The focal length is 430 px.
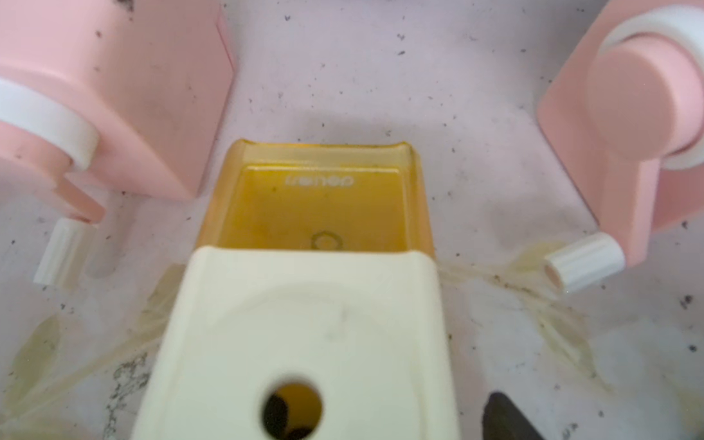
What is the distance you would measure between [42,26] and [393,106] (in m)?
0.114

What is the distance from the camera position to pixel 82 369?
140 millimetres

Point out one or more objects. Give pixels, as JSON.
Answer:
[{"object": "cream sharpener", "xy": [296, 401]}, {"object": "amber tray", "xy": [314, 202]}]

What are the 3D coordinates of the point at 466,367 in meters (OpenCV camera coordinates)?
(0.035, 0.042, 0.140)

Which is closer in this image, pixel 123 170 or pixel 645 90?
pixel 645 90

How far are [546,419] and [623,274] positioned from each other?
52 mm

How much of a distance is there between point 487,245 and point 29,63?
0.443 feet

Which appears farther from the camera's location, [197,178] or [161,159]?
[197,178]

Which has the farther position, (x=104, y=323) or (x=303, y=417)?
(x=104, y=323)

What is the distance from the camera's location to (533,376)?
140 millimetres

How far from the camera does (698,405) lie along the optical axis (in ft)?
0.453

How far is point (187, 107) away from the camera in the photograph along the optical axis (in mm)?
128

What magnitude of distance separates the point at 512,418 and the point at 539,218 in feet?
0.268

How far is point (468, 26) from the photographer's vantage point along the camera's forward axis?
0.176 meters

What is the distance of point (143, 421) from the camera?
6.3 cm

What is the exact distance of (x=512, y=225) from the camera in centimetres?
15.3

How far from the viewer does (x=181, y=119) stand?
125 millimetres

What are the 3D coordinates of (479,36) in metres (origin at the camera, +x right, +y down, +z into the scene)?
(0.053, -0.072, 0.174)
